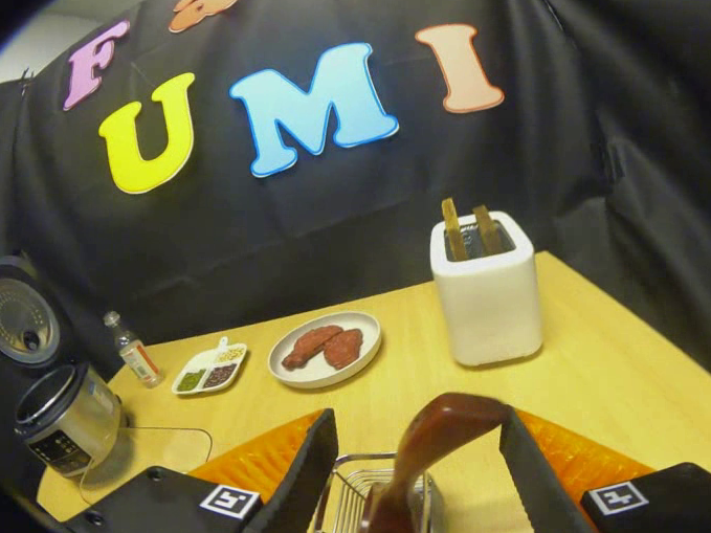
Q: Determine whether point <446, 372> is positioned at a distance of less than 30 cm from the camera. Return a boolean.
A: false
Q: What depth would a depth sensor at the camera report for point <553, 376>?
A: around 31.7 cm
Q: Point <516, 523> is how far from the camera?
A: around 17.0 cm
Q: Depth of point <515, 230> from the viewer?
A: around 37.8 cm
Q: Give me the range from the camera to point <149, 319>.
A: around 86.2 cm
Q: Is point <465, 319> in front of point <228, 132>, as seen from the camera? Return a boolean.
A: true
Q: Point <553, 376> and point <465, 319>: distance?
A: around 13.1 cm
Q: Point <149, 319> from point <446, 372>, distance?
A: around 87.2 cm
